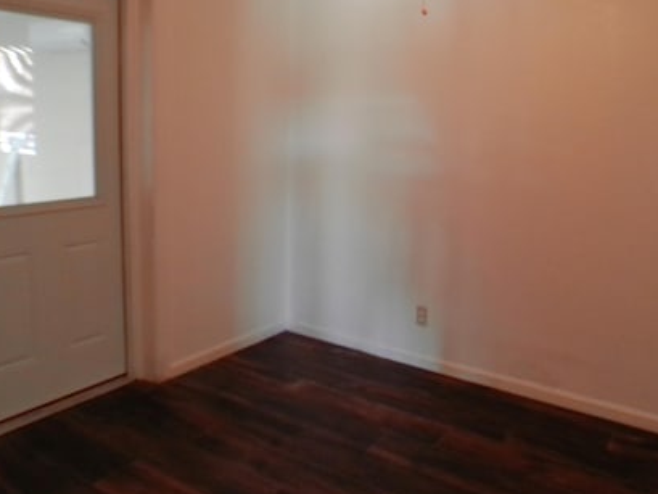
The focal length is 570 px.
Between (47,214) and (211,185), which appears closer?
(47,214)

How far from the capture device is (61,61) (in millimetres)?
2676

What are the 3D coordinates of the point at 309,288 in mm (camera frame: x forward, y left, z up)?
(3813, 116, -268)

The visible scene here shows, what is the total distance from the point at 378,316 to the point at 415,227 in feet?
2.03

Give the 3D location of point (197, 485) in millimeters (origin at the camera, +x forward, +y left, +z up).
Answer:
(2341, 497, -910)

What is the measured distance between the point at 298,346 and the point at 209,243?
0.88m

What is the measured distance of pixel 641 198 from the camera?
2495 millimetres

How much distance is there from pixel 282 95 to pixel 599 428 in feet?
8.51

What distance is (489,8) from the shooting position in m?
2.77

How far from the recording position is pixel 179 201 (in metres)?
3.15

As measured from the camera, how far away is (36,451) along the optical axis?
2.60m

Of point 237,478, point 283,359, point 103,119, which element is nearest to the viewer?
point 237,478

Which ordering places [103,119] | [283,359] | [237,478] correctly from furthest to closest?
[283,359]
[103,119]
[237,478]

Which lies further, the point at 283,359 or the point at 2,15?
the point at 283,359

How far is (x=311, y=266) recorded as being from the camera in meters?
3.78

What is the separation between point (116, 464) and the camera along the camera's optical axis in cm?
249

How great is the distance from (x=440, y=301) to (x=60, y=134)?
2.09 m

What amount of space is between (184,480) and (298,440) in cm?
51

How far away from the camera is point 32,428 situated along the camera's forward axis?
2.78 m

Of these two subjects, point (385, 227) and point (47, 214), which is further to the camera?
point (385, 227)

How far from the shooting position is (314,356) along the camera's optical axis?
3552 mm

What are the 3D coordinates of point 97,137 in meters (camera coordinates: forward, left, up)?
(2.89, 1.12, 0.54)

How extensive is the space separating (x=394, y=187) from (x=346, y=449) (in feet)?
4.76
